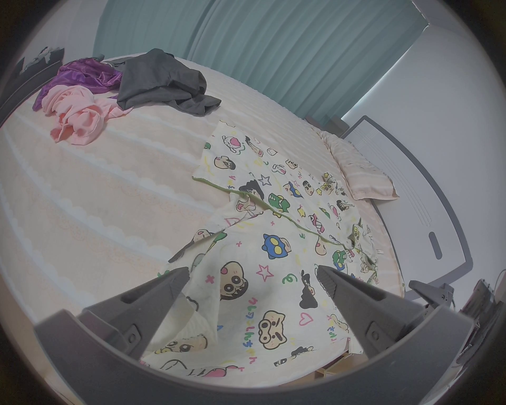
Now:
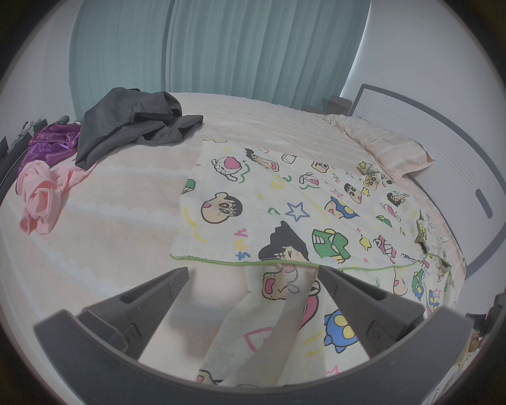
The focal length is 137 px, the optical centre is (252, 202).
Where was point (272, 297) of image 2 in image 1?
[240, 211]
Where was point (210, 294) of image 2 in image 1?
[209, 199]
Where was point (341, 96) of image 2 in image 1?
[342, 118]
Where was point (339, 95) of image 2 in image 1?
[340, 117]
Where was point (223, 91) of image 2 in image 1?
[239, 77]
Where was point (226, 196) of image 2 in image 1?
[227, 159]
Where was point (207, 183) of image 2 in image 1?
[217, 148]
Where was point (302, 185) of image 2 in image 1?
[273, 169]
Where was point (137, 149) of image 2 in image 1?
[168, 109]
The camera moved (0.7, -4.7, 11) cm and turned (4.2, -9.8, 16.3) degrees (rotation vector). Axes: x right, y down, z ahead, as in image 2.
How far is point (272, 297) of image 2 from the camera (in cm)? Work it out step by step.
Same point in image 1: (240, 211)
Lens distortion: too large to triangulate
Depth by eye ≈ 9.0 cm
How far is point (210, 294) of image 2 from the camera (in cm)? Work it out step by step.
Same point in image 1: (209, 199)
Lens distortion: too large to triangulate
Depth by eye ≈ 8.9 cm
